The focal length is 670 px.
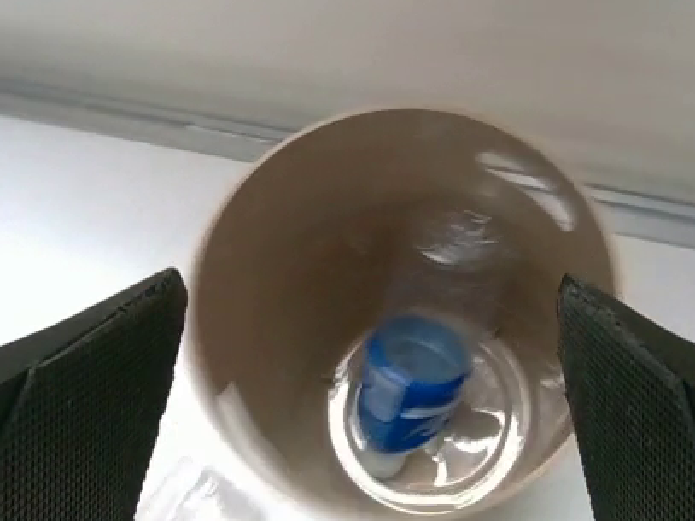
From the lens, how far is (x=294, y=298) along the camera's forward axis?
40.3 cm

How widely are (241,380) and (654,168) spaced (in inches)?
15.21

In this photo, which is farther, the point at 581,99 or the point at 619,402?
the point at 581,99

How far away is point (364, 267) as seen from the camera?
409mm

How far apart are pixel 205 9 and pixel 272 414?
1.087ft

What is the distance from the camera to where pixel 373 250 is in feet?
1.301

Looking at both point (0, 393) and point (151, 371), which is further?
point (151, 371)

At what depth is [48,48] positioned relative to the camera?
25.60 inches

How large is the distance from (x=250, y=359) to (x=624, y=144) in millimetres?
346

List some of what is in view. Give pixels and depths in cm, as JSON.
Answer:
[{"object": "bin", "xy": [251, 359], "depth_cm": 35.3}]

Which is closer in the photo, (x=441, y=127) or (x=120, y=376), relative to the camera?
(x=120, y=376)

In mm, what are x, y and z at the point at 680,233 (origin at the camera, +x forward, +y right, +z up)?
(539, 279, 22)

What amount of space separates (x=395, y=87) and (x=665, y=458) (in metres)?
0.483

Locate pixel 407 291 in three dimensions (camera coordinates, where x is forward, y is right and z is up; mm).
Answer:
(405, 36, -18)

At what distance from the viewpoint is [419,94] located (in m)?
0.542

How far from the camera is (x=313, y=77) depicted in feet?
1.846

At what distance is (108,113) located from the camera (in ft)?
2.259

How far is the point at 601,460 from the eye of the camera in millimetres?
115
